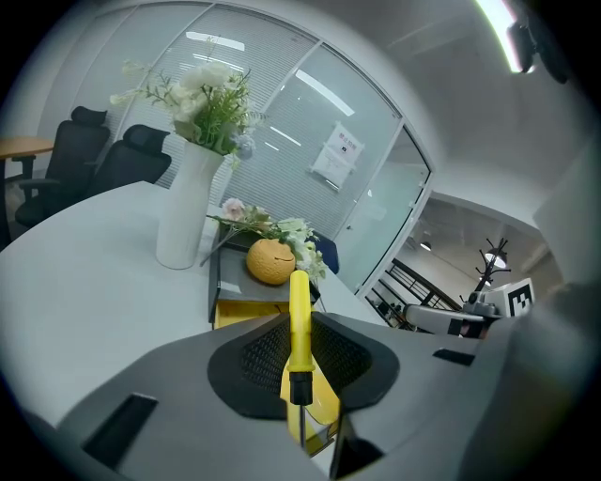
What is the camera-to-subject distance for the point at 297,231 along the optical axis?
0.319 meters

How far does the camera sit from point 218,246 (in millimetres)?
244

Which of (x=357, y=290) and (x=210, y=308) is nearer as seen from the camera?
(x=210, y=308)

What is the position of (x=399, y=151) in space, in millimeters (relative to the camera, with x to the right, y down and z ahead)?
(1357, -1239, 1496)

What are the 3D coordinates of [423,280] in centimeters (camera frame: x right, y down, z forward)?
(154.7, 47.5, 141.8)

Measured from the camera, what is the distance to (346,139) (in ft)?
3.354

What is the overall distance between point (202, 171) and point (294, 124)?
3.411ft

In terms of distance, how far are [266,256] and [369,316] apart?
0.452 m

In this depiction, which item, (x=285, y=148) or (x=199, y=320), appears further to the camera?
(x=285, y=148)

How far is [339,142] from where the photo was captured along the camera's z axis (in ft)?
3.343

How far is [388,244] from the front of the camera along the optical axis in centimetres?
178.6

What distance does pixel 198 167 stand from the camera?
18.8 cm

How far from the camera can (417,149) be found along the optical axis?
1.293 meters

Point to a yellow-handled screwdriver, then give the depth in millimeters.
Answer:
[300,329], 108 millimeters

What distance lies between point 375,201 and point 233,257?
87.00 inches

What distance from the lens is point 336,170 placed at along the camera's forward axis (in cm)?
112.3

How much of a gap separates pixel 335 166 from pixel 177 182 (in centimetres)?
118.9

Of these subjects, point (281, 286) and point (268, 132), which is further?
point (268, 132)
